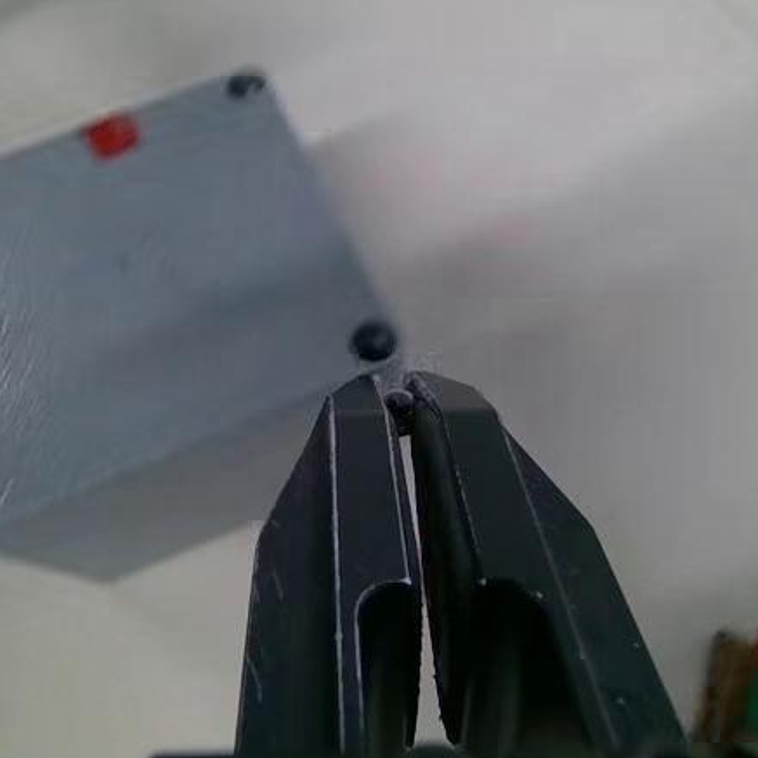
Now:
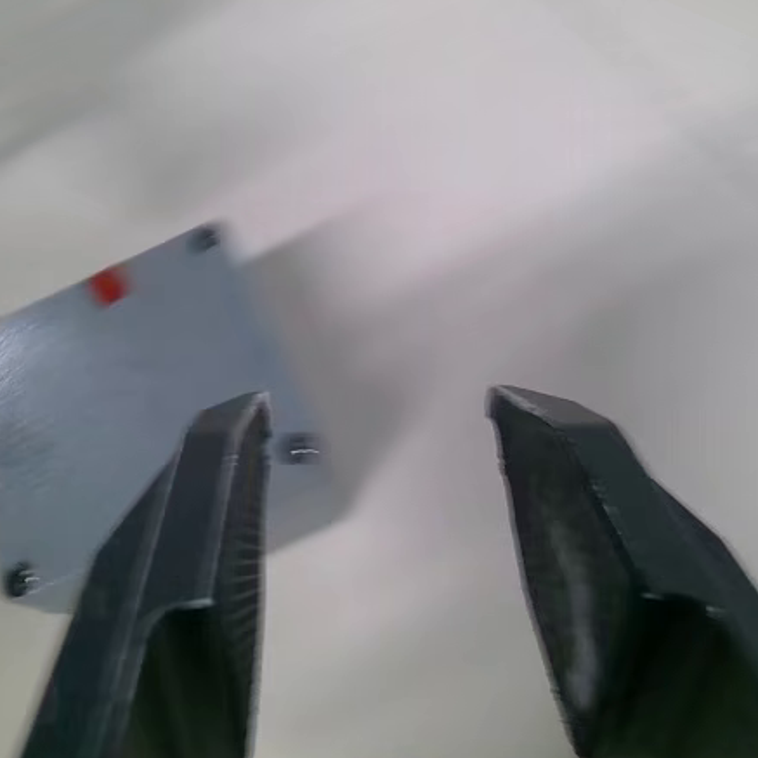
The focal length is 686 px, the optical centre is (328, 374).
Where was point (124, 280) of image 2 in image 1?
[130, 130]
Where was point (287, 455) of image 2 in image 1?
[354, 350]
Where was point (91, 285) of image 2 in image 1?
[85, 134]
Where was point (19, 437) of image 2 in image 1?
out of view
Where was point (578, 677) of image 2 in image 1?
on the gripper
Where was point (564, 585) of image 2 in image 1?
on the gripper
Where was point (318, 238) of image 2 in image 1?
[349, 143]
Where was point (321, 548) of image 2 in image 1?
hidden
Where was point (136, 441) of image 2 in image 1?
[142, 329]
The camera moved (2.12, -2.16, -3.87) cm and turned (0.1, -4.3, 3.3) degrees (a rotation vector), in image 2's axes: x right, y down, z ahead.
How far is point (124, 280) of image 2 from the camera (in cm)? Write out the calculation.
In image 1: (130, 130)
Lens distortion: small
Corrected for the turn = (130, 130) rotated by (-0.1, 4.3, -3.3) degrees = (171, 146)
Disparity in y = 146 − 280 = -134 px
Pixels from centre = 146 − 374 = -228 px
Depth = (focal length × move down − pixels from centre × move ahead) / disparity = (686 × (-2.16) − (-228) × (-3.87)) / (-134) = (-1481.76 − 882.36) / (-134) = -2364.12 / (-134) = 17.6 cm
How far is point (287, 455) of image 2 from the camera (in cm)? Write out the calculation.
In image 1: (354, 350)
Lens distortion: small
Corrected for the turn = (354, 350) rotated by (-0.1, 4.3, -3.3) degrees = (404, 348)
Disparity in x = 404 − 287 = 117 px
Pixels from centre = 404 − 328 = 76 px
Depth = (focal length × move right − pixels from centre × move ahead) / disparity = (686 × 2.12 − 76 × (-3.87)) / 117 = (1454.32 − (-294.12)) / 117 = 1748.44 / 117 = 14.9 cm
